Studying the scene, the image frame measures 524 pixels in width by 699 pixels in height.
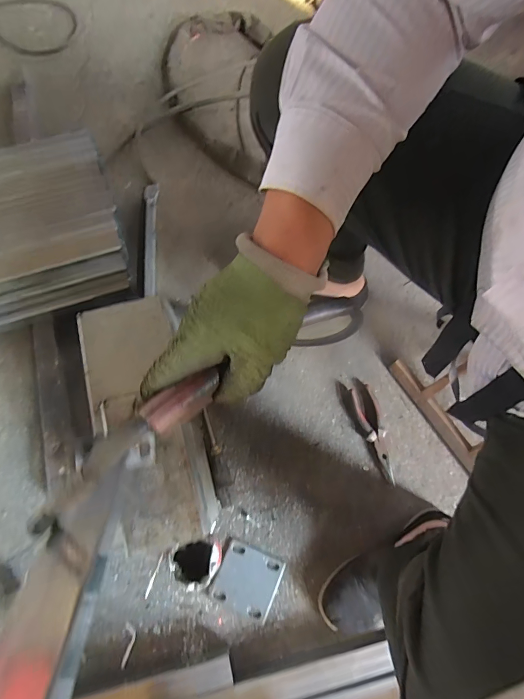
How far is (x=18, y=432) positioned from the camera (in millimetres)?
759

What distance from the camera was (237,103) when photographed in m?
0.975

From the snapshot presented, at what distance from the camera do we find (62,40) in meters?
1.164

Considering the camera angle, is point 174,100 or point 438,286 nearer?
point 438,286

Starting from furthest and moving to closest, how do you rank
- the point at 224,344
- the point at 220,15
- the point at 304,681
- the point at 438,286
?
the point at 220,15 → the point at 304,681 → the point at 438,286 → the point at 224,344

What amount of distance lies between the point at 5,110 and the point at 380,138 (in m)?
1.090

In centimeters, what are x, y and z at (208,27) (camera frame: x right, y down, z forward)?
(-15.1, -90.5, 108.9)

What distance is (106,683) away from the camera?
63.3 centimetres

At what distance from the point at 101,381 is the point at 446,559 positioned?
54.2cm

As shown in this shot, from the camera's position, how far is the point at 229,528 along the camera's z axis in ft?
2.342

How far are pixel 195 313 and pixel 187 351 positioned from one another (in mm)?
30

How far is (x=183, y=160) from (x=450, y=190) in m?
0.738

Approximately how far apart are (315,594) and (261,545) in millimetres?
124

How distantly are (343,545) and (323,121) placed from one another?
68.7 cm

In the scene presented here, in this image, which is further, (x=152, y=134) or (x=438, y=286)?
(x=152, y=134)

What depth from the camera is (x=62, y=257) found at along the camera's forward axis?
0.686m

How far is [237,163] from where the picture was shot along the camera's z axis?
94.5 cm

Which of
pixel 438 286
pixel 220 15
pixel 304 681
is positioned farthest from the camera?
pixel 220 15

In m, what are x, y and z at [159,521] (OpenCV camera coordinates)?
(-0.128, 0.215, 0.484)

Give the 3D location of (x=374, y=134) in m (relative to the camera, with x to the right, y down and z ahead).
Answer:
(0.085, -0.163, 0.294)

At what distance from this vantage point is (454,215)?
1.388 ft

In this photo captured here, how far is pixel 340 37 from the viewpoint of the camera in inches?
11.30

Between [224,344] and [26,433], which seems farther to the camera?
[26,433]
